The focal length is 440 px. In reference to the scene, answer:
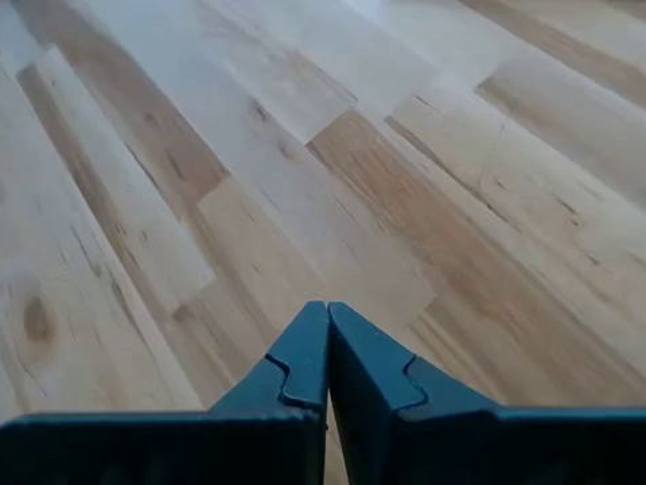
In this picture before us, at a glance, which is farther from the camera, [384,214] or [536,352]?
[384,214]

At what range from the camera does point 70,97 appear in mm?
329

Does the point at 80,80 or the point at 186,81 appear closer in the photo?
the point at 186,81

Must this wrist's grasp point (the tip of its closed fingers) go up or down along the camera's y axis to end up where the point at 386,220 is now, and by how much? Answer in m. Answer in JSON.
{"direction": "up", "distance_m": 0.031}

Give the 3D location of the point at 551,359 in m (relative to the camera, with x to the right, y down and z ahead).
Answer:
(0.100, 0.052, 0.200)

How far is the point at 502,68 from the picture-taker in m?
0.258

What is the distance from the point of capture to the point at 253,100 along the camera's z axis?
11.33 inches

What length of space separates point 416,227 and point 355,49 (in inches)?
5.14

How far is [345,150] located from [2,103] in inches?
11.91

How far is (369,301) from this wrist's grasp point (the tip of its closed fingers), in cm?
11.7

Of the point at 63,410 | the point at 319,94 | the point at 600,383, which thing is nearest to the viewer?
the point at 600,383

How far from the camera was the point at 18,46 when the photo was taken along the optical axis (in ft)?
1.214

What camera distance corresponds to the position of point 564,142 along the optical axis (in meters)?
0.235

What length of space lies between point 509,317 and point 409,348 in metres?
0.048

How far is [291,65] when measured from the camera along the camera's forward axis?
29.2cm

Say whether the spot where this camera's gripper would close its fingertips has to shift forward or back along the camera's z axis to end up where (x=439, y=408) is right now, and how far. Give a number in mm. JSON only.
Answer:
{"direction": "back", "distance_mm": 50}

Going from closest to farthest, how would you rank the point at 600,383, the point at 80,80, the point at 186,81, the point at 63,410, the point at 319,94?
the point at 600,383 < the point at 63,410 < the point at 319,94 < the point at 186,81 < the point at 80,80

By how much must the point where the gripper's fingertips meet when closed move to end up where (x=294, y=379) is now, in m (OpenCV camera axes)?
(-0.007, 0.002, -0.043)

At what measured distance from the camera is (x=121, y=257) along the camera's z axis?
264 millimetres

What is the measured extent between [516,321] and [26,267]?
0.972 feet

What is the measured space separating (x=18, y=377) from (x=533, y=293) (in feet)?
0.952

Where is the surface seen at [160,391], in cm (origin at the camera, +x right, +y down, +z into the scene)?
(-8.7, 8.0, 22.8)

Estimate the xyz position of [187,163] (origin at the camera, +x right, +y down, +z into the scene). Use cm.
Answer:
(-8.8, -5.1, 28.0)

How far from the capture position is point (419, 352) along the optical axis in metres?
0.211

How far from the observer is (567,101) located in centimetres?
24.3

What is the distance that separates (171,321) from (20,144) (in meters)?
0.209
